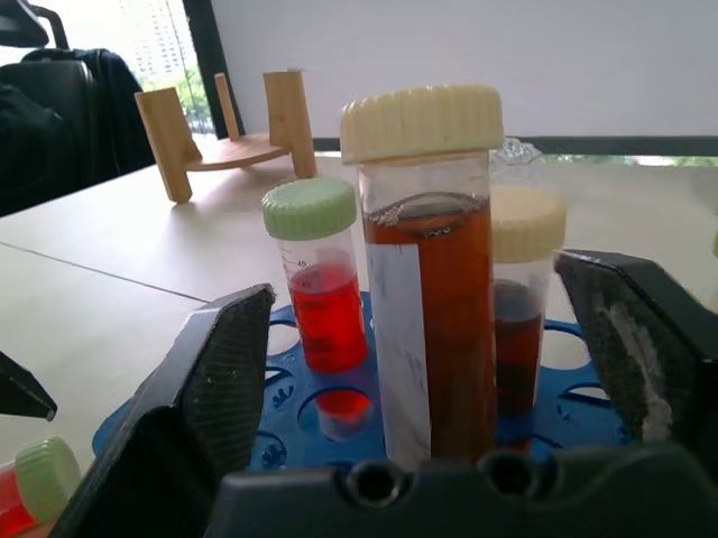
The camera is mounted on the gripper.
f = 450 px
Reading across the image the way English is read, which one comes later, the cream cap at (424, 120) or the pale green ribbed cap at (46, 465)? the cream cap
If a plate must go to the left of both the pale green ribbed cap at (46, 465) and the cream cap at (424, 120) in the image, which one must it go beside, the cream cap at (424, 120) or the pale green ribbed cap at (46, 465)? the pale green ribbed cap
Is `depth(the cream cap at (424, 120)) - depth(the pale green ribbed cap at (46, 465))` positive or negative? negative
With depth measured from the camera, does `depth(the cream cap at (424, 120)) < depth(the pale green ribbed cap at (46, 465))` hold? yes
